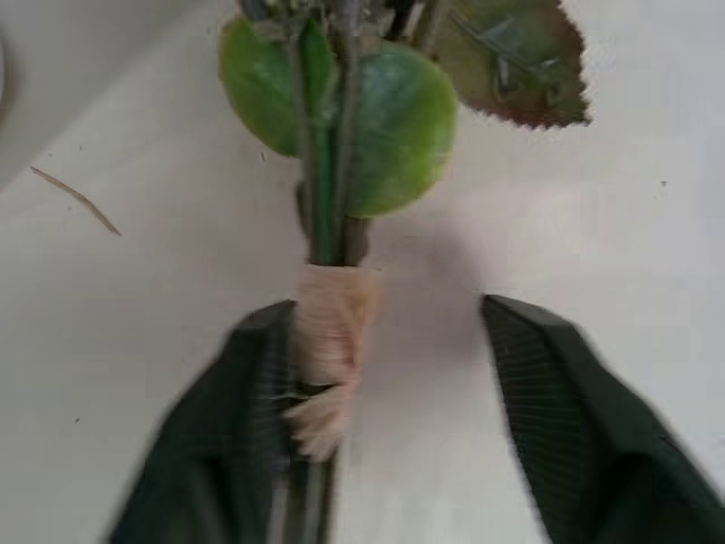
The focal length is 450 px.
range to the large bouquet near column 325, row 243	9cm.
range to pixel column 460, row 42	9cm.
range to pixel column 330, row 524	10cm.
range to pixel column 496, row 297	9cm.
range to pixel column 444, row 288	11cm.
range to pixel column 318, row 357	9cm.
depth of pixel column 474, row 297	11cm.
